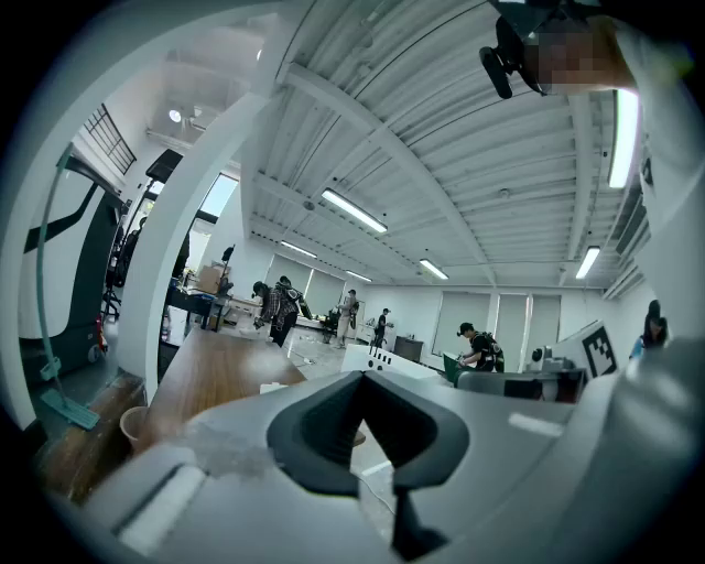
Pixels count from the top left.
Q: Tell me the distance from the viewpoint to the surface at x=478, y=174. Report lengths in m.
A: 1.447 m
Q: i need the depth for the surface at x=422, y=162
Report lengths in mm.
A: 1585 mm
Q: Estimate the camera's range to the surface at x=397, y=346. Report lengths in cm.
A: 495.7 cm
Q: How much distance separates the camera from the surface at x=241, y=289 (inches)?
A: 193.5 in
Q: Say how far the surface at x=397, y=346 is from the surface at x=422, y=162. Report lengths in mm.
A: 4780 mm
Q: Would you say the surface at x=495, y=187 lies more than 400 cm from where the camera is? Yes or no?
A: no
